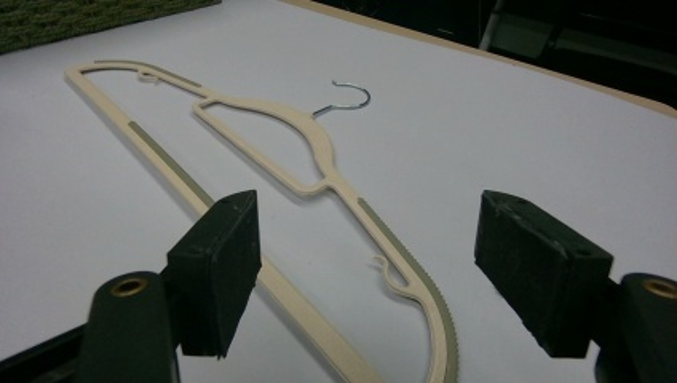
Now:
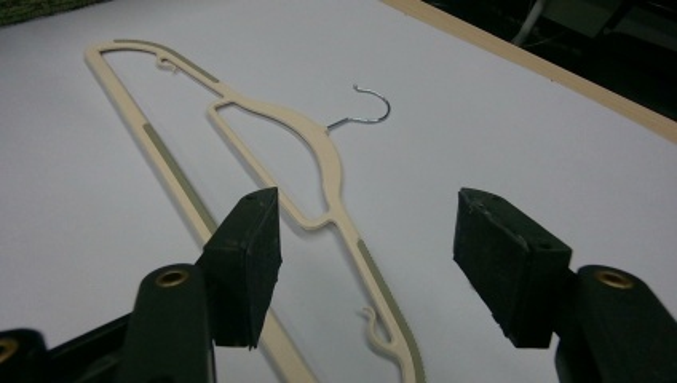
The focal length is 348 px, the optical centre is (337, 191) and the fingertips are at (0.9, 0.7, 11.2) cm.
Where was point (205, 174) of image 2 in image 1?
[195, 161]
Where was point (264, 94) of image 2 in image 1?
[247, 94]
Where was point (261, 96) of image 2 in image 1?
[244, 95]
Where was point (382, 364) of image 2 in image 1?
[402, 306]
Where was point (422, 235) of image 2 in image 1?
[421, 192]
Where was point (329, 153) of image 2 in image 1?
[318, 134]
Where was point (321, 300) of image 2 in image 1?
[329, 255]
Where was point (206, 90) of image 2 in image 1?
[189, 94]
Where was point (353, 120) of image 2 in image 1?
[337, 107]
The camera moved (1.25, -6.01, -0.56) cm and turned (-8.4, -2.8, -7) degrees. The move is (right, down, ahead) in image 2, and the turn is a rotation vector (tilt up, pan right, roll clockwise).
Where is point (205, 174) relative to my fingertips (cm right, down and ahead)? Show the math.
Same point in image 1: (195, 161)
Lens distortion: small
Without the rotation = (195, 161) rotated by (8.4, 2.8, 7) degrees = (219, 93)
Parallax in y = 93 - 174 = -81 px
Pixels from centre = 93 - 191 = -98 px
Depth = (focal length × move down - pixels from centre × move ahead) / parallax = (348 × (-6.01) - (-98) × (-0.56)) / (-81) = (-2091.48 - 54.88) / (-81) = -2146.36 / (-81) = 26.5 cm
Right of the camera = (x - centre x) × depth / focal length = (205 - 337) × 26.5 / 348 = -10.1 cm
Down from the camera = (y - centre y) × depth / focal length = (174 - 191) × 26.5 / 348 = -1.3 cm
Offset = (right, down, depth) - fingertips = (-10.1, -1.3, 26.5) - (0.9, 0.7, 11.2) = (-11.0, -2.0, 15.3) cm
Would the fingertips close on that exact spot? no
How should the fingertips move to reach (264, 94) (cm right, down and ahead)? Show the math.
Same point in image 1: (247, 94)
Lens distortion: small
Without the rotation = (247, 94) rotated by (8.4, 2.8, 7) degrees = (277, 28)
Parallax in y = 28 - 94 = -66 px
Pixels from centre = 28 - 191 = -163 px
Depth = (focal length × move down - pixels from centre × move ahead) / parallax = (348 × (-6.01) - (-163) × (-0.56)) / (-66) = (-2091.48 - 91.28) / (-66) = -2182.76 / (-66) = 33.1 cm
Right of the camera = (x - centre x) × depth / focal length = (264 - 337) × 33.1 / 348 = -6.9 cm
Down from the camera = (y - centre y) × depth / focal length = (94 - 191) × 33.1 / 348 = -9.2 cm
Offset = (right, down, depth) - fingertips = (-6.9, -9.2, 33.1) - (0.9, 0.7, 11.2) = (-7.8, -9.9, 21.9) cm
Would the fingertips close on that exact spot? no
